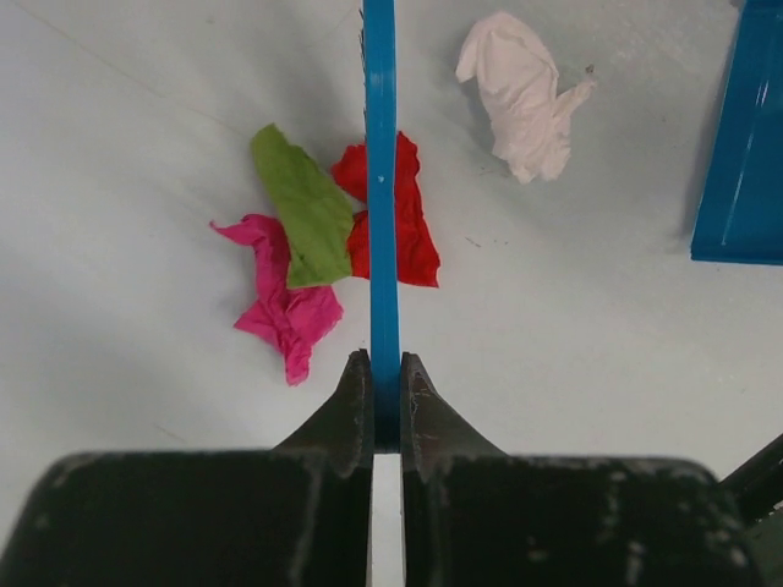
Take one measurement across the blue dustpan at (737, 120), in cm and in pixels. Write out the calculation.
Actual size ≈ 11.3 cm
Opposite edges: (737, 40), (737, 262)
Apparent size = 262 - 40 = 222 px
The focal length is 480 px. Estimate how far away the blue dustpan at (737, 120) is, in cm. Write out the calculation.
Depth = focal length * actual size / apparent size = 480 * 11.3 / 222 = 24.4 cm
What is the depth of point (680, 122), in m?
0.245
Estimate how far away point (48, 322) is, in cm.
30.0
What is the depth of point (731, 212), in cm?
25.8
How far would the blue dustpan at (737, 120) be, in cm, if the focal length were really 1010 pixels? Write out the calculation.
Depth = focal length * actual size / apparent size = 1010 * 11.3 / 222 = 51.4 cm
